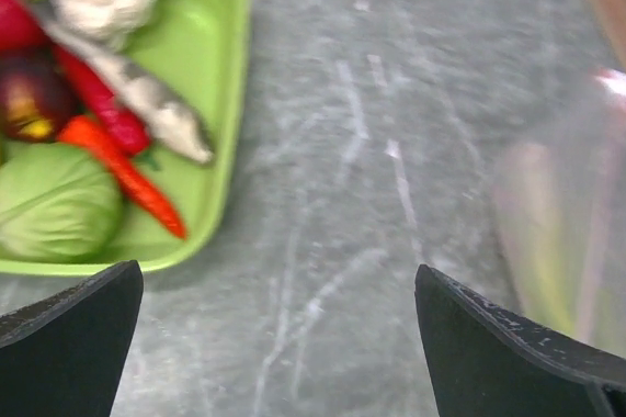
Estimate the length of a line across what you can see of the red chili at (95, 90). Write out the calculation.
Physical size ≈ 12.2 cm
Opposite edges: (59, 46), (143, 149)
Size in pixels = √((143 - 59)² + (149 - 46)²) = 133 px
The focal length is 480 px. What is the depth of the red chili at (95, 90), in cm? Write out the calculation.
Distance = focal length · physical size / size in pixels = 480 · 12.2 / 133 = 44.0 cm
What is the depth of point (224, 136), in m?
0.394
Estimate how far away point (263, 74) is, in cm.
51.5
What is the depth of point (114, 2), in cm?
43.5
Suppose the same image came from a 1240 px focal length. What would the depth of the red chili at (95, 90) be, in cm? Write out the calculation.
Distance = focal length · physical size / size in pixels = 1240 · 12.2 / 133 = 113.7 cm
